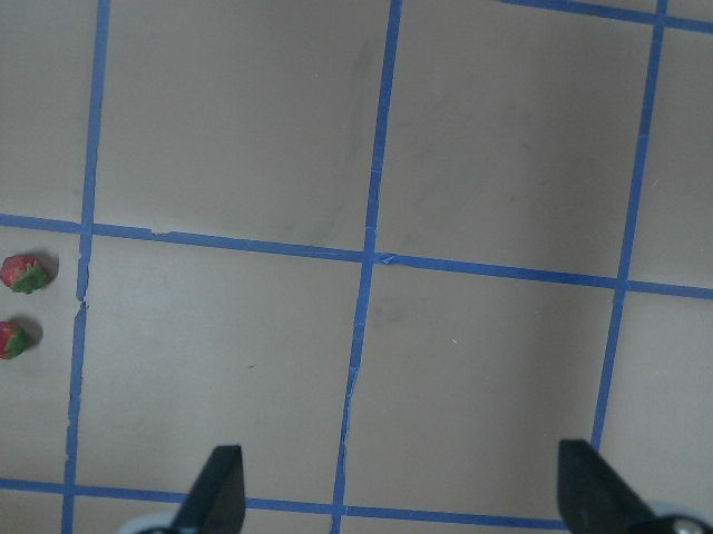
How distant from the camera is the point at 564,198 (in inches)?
18.30

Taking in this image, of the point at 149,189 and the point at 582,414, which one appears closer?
the point at 149,189

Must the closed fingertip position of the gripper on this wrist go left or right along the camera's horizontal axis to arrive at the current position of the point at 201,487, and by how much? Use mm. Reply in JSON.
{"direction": "left", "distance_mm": 49}

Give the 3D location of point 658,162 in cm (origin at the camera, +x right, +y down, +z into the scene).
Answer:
(27.2, -9.6, 46.7)

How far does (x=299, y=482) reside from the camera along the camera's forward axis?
0.471 m

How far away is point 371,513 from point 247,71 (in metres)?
0.410

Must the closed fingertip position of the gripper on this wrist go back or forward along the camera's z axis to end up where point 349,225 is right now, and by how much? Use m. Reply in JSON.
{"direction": "forward", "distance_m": 0.295}

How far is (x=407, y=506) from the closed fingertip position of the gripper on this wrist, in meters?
0.360

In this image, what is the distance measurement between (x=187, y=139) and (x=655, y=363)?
0.470m

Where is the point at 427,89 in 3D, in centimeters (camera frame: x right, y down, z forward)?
(6.0, -15.6, 45.0)

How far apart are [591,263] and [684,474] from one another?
22.8cm

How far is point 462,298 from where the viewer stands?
0.467m

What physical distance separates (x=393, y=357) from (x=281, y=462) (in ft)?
0.457

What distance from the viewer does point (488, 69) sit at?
45.1cm

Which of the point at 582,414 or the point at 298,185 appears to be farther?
the point at 582,414

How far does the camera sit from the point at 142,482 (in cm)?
46.1

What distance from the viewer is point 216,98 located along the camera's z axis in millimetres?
440

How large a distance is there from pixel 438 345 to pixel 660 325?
0.686 feet

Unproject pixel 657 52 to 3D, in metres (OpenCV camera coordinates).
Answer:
(0.267, -0.193, 0.459)

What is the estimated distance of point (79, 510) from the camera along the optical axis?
0.459 m

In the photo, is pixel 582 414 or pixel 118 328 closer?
pixel 118 328

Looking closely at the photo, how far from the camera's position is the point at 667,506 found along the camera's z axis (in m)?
0.496

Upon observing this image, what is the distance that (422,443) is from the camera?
0.475m

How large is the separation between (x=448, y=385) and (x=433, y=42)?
304 millimetres

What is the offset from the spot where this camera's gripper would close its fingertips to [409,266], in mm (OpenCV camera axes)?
(34, -60, 301)
